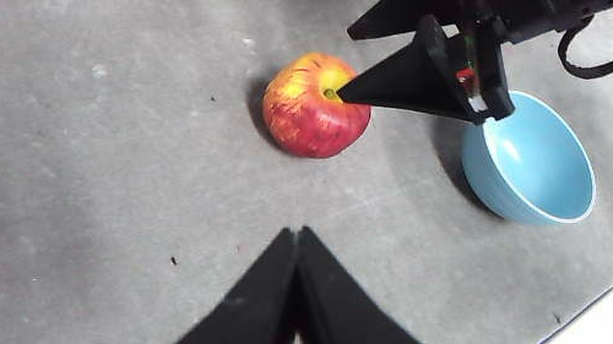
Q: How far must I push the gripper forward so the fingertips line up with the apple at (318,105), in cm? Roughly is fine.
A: 25 cm.
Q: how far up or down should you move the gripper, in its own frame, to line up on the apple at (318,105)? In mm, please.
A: Down: 59 mm.
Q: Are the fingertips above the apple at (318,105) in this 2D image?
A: No.
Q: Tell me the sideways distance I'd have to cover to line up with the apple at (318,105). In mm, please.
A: Right: 13 mm.
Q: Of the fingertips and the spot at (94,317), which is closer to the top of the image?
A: The fingertips.
